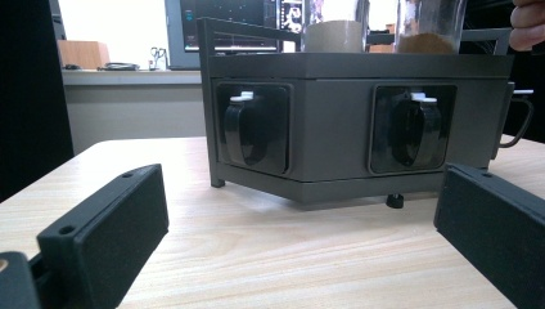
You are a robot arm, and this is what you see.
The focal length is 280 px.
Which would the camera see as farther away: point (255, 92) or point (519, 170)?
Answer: Point (519, 170)
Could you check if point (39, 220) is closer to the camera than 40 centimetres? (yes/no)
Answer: Yes
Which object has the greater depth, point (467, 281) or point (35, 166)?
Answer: Point (35, 166)
